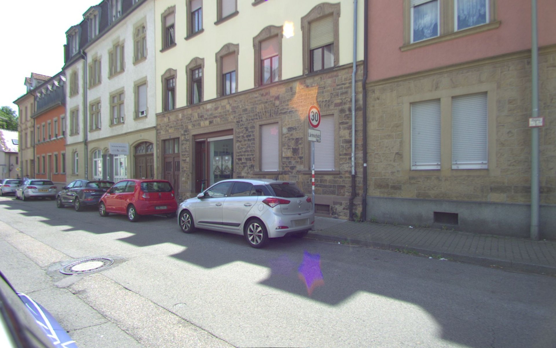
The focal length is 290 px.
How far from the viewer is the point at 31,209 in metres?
14.3

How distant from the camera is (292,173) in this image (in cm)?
1040

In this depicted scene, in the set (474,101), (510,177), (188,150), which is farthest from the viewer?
(188,150)

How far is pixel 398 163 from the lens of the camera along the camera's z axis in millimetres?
8137

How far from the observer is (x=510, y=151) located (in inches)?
260

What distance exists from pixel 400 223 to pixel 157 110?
13.8 meters

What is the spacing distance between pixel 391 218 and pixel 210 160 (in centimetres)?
891

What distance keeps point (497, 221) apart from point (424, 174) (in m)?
1.87

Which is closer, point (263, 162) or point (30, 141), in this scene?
point (263, 162)

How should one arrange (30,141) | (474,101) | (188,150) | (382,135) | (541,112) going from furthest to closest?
(30,141)
(188,150)
(382,135)
(474,101)
(541,112)

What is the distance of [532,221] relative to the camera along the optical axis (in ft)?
20.6

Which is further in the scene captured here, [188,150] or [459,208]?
[188,150]

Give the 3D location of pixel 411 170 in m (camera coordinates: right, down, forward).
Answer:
(3.78, -0.06, 7.95)

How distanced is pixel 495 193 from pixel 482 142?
1249 mm

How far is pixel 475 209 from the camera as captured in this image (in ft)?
22.9

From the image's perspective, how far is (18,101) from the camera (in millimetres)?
37193

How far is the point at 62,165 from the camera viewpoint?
27.4 metres

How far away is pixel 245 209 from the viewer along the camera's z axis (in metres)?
6.32

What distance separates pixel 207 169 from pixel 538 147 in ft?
44.2

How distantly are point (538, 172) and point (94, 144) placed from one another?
82.6 ft

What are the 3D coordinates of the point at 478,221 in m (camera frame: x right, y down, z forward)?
(4.91, 1.13, 6.94)

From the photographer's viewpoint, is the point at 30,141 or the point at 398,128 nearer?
the point at 398,128

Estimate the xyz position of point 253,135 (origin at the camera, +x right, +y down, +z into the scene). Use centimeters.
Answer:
(-80, -146, 1158)
